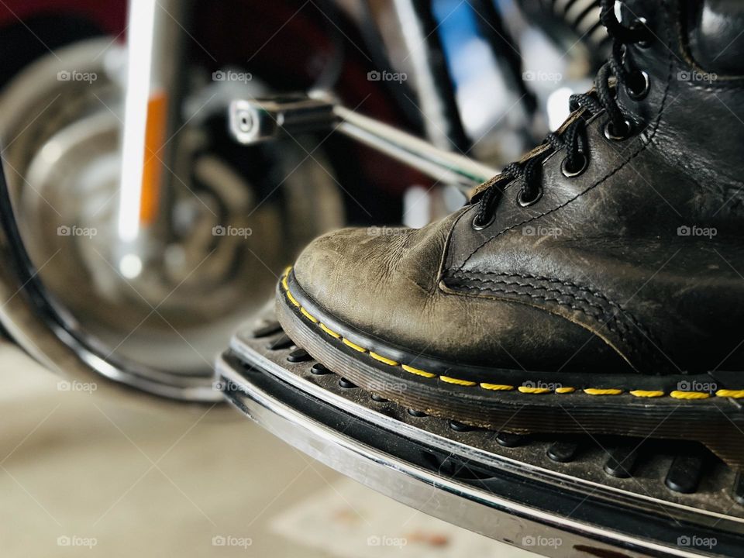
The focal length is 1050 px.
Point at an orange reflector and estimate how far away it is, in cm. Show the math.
Pixel: (152, 156)
Edges: (146, 225), (158, 91)
Span in pixels = sqrt((158 - 146)**2 + (225 - 91)**2) = 135 px
True span ~ 10.0 cm
Distance = focal length * true span / span in pixels = 1050 * 10.0 / 135 = 77.8 cm
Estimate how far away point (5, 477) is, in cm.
82.8
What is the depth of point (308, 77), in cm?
96.5
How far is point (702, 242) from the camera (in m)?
0.474
